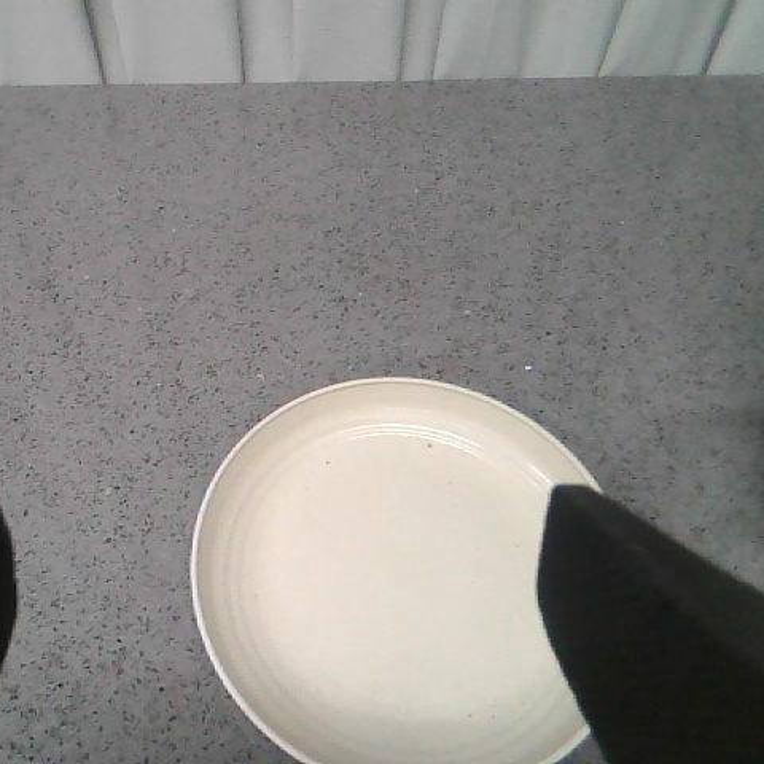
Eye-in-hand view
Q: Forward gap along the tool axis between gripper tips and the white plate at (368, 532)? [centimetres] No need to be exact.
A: 22
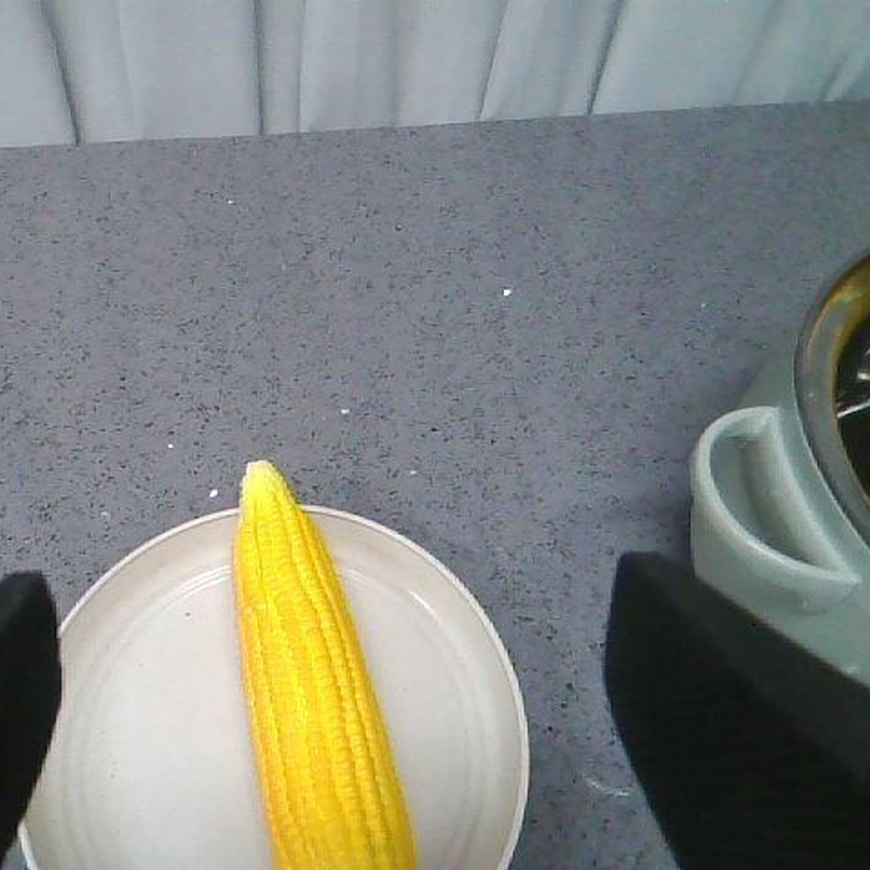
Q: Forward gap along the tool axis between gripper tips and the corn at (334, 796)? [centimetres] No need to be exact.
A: 14
